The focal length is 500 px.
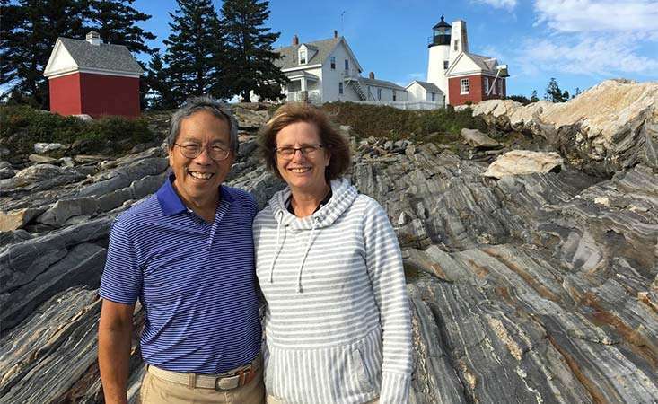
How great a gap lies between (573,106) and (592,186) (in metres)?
9.15

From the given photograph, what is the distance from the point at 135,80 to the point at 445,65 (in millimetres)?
40790

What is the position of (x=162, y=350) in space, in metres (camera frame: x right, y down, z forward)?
(-1.05, 0.94, 3.13)

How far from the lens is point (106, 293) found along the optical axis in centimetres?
303

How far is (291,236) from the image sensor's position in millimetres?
3121

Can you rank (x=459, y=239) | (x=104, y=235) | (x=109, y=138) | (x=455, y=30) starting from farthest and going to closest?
(x=455, y=30)
(x=109, y=138)
(x=459, y=239)
(x=104, y=235)

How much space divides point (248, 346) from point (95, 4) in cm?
4208

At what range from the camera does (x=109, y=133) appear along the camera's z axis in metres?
25.8

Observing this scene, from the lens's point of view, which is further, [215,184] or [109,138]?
[109,138]

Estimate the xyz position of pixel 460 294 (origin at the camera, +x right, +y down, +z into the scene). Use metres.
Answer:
(2.41, 1.70, 9.09)

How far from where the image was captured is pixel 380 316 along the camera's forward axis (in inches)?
120

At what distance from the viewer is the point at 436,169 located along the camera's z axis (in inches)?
931

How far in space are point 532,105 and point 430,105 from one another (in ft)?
51.9

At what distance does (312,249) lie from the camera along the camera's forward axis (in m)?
3.01

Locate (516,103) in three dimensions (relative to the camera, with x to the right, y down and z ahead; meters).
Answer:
(12.83, -6.72, 34.03)

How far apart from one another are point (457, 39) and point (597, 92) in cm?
4036

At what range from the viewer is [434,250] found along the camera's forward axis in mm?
13211

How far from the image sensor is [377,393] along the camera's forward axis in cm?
298

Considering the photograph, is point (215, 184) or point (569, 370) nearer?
point (215, 184)

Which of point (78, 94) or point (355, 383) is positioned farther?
point (78, 94)

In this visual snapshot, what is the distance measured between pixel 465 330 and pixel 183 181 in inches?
235

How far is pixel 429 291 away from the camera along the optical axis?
9.14 meters

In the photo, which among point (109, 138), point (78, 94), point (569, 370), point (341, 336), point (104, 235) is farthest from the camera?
point (78, 94)
